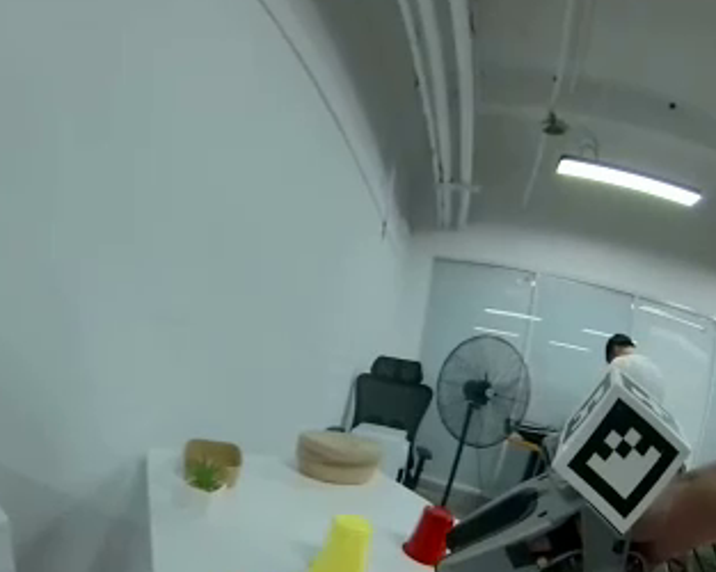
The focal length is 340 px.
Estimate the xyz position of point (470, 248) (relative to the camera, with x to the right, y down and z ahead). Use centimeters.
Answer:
(123.4, -44.0, 410.7)

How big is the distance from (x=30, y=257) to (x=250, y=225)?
2.286ft

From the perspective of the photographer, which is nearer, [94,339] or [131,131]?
[94,339]

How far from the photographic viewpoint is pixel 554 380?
3530 millimetres

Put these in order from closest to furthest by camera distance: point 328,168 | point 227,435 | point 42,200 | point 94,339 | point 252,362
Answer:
point 42,200
point 94,339
point 227,435
point 252,362
point 328,168

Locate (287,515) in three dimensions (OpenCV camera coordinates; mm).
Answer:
(-99, 372, 473)

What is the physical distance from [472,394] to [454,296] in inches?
64.72

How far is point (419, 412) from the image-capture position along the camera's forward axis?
230.0 centimetres

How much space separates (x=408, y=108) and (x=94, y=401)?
3.525 metres

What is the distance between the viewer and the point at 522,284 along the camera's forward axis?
12.760 feet

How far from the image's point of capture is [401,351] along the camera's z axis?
12.586ft

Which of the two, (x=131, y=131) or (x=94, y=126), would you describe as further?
(x=131, y=131)

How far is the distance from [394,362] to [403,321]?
1.435m

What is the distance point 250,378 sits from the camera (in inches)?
43.16

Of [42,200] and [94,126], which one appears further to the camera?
[94,126]

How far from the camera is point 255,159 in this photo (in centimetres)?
109.5

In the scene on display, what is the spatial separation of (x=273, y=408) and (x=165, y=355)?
660 millimetres

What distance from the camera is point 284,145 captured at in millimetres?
1279

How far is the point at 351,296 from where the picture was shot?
85.27 inches

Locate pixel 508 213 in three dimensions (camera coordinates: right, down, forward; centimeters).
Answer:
(167.4, -84.1, 411.1)

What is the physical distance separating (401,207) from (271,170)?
8.376 ft

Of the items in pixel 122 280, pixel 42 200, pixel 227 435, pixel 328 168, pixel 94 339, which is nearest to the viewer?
pixel 42 200

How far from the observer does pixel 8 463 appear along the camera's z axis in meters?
0.317
